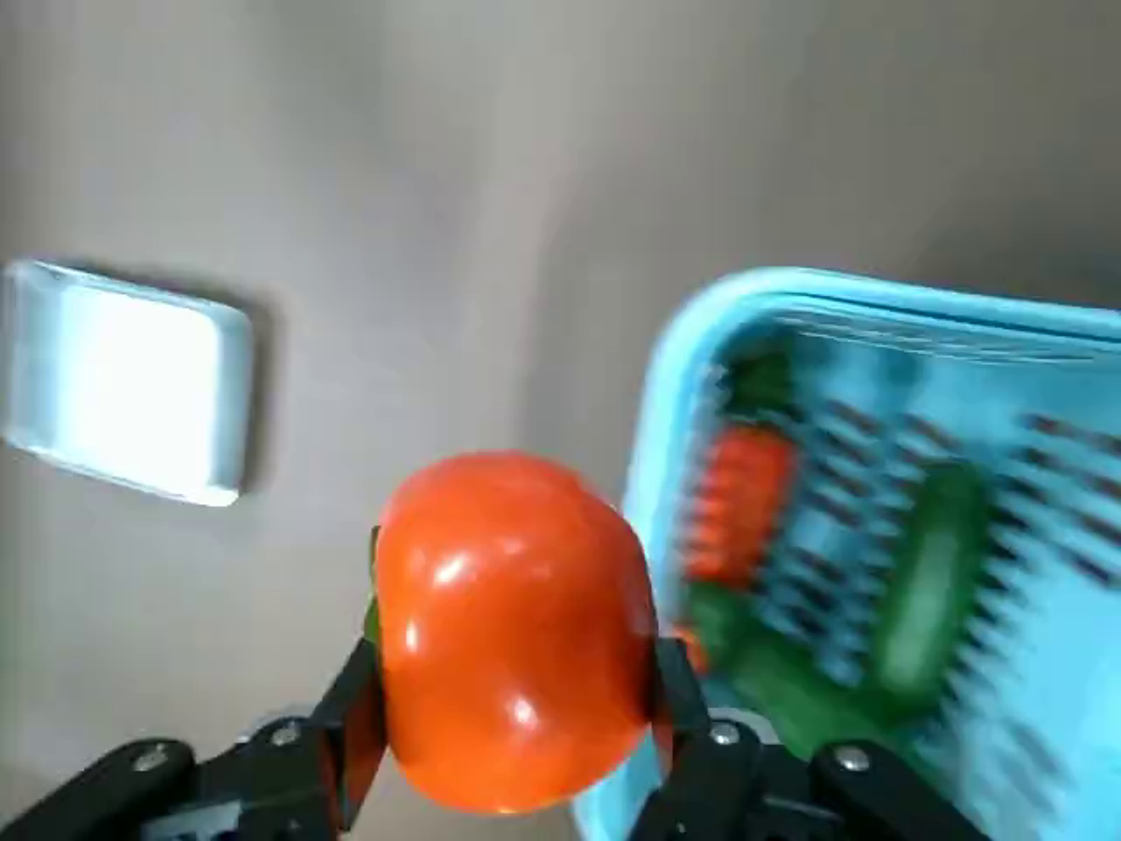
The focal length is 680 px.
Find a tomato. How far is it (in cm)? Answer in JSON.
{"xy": [515, 603], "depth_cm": 13.1}
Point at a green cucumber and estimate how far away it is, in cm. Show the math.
Pixel: (939, 556)
Endpoints: (892, 720), (967, 464)
Size in the image = √((967 − 892)² + (720 − 464)²) = 267 px
Real size ≈ 14.2 cm
Depth = focal length × real size ÷ size in the image = 680 × 14.2 ÷ 267 = 36.2 cm
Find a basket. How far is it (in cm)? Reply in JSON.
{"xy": [913, 375], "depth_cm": 37.6}
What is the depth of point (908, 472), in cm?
38.4
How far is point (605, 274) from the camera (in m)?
0.413
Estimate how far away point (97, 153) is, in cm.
49.5
